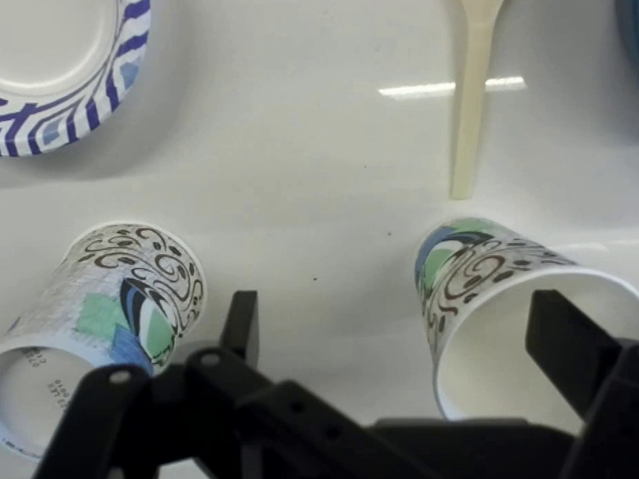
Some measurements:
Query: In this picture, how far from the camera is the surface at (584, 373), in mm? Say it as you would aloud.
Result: one hundred thirty-two millimetres
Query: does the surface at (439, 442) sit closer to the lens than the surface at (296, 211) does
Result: yep
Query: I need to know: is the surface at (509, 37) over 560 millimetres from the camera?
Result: nope
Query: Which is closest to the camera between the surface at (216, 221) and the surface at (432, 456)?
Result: the surface at (432, 456)
